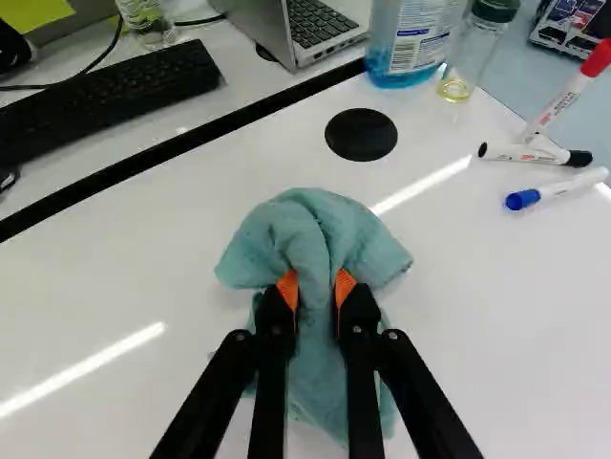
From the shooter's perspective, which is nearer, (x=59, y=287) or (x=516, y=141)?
(x=59, y=287)

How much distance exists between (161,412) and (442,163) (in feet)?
1.187

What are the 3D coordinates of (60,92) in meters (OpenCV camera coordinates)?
(-0.344, -0.198, 0.294)

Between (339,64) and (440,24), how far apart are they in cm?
13.4

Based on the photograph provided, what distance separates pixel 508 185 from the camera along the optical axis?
0.247 m

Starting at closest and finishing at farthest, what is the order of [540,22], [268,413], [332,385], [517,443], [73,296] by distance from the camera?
[268,413]
[332,385]
[517,443]
[73,296]
[540,22]

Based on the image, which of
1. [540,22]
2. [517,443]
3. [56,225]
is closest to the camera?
[517,443]

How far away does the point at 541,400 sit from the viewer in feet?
0.558

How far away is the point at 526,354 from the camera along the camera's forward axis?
18.3cm

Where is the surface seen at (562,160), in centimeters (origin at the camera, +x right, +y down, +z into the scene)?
(27.7, -8.7, 24.5)

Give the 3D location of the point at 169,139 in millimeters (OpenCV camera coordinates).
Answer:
(-184, -126, 288)

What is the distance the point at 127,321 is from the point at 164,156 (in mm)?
202

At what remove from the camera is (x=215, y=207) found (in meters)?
0.250

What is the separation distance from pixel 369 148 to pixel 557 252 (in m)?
0.216

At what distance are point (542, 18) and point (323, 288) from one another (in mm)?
2557

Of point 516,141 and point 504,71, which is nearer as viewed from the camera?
point 516,141

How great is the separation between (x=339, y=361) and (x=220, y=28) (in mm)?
535

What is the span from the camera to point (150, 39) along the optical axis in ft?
1.143

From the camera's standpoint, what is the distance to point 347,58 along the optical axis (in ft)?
1.103

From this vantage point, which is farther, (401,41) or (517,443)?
(401,41)

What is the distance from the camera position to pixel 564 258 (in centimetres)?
21.2

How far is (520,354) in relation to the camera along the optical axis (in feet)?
0.602

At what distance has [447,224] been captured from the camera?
23.2 cm
